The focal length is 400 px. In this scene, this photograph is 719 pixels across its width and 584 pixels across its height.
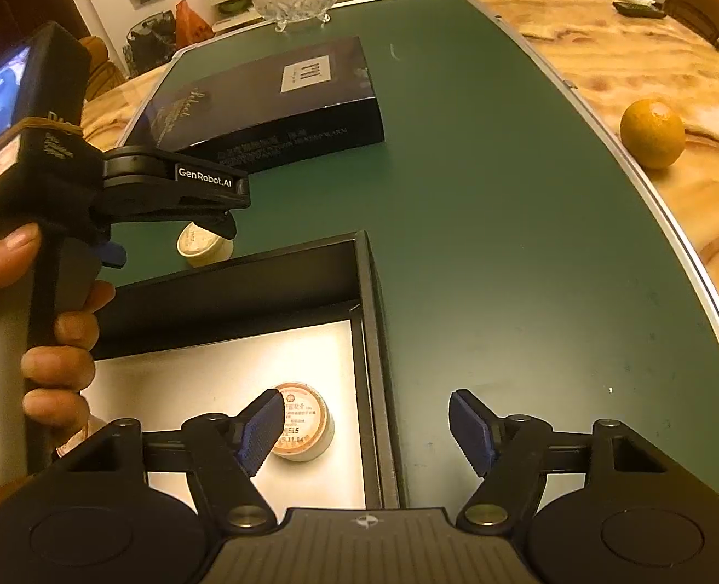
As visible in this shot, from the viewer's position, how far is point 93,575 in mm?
36

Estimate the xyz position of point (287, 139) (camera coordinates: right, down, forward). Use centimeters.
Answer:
(-6.4, -13.6, 34.4)

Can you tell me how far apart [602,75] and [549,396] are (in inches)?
17.40

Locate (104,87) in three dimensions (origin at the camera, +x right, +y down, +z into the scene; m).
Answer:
(-1.031, -0.831, 1.264)

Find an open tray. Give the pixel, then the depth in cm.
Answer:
[376,339], 18.3 cm

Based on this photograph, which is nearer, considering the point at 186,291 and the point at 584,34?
the point at 186,291

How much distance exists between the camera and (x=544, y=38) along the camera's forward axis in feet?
1.572

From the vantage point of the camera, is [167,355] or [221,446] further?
[167,355]

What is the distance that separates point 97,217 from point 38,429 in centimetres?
10.0

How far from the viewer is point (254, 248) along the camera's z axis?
312 mm

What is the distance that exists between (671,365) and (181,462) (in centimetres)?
26.3

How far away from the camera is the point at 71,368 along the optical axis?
13.8 cm

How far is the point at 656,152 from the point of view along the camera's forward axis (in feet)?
0.894

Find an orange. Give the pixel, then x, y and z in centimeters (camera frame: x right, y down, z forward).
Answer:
[652, 133], at (25.0, -13.8, 26.4)

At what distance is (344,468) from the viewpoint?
207 mm

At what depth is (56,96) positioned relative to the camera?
118 mm

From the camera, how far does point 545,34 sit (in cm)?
48.5

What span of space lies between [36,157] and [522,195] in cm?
30.6

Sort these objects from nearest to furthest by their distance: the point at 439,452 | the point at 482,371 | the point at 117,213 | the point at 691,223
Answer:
the point at 117,213 → the point at 439,452 → the point at 482,371 → the point at 691,223
